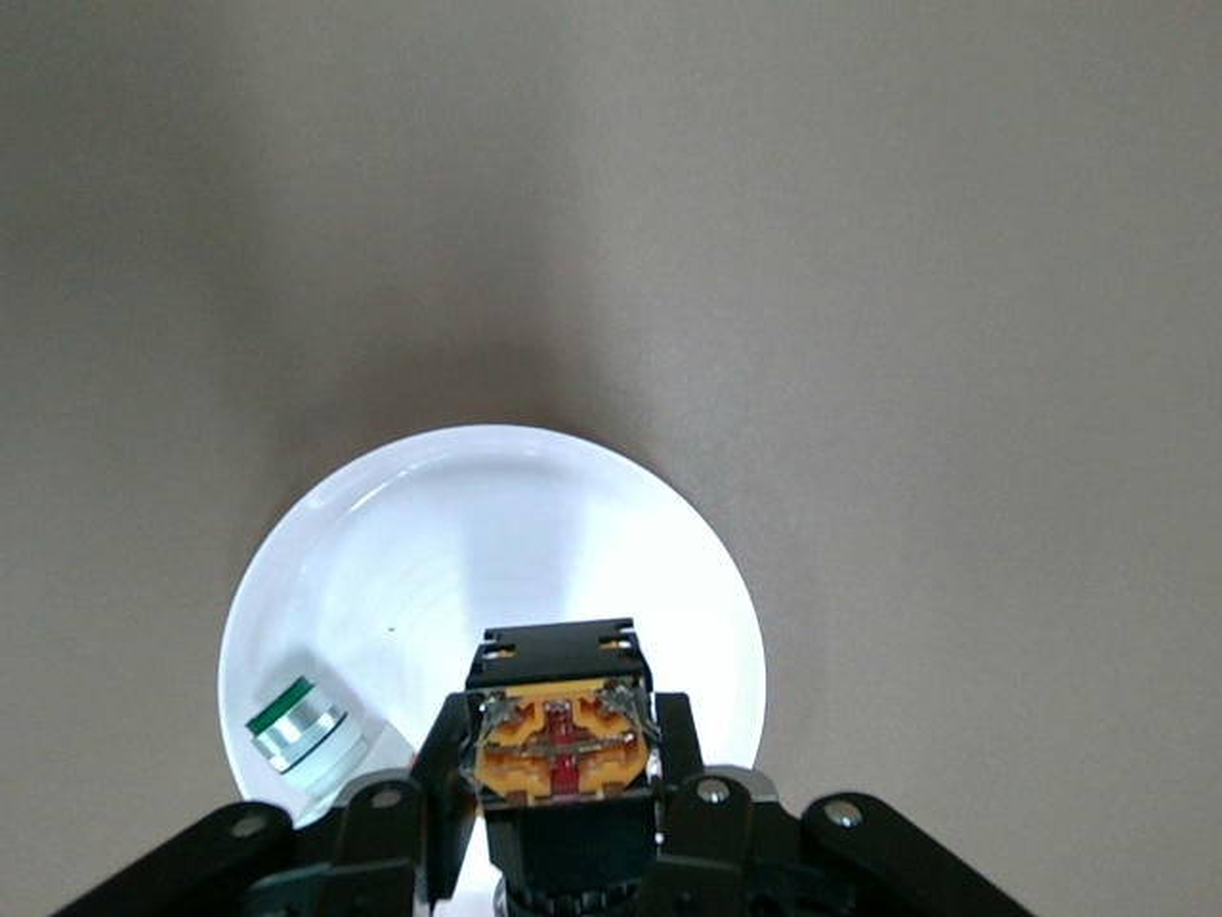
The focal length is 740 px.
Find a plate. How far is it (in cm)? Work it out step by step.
Pixel: (518, 537)
Edges: (221, 646), (741, 579)
Size in the image = sqrt((741 - 221)**2 + (646 - 579)**2) = 524 px
Physical size ~ 17.5 cm
Depth = focal length * physical size / size in the image = 740 * 17.5 / 524 = 24.7 cm
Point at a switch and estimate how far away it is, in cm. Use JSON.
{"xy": [558, 713], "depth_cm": 13.9}
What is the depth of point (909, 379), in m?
0.264
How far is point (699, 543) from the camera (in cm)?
25.3
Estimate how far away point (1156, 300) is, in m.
0.265
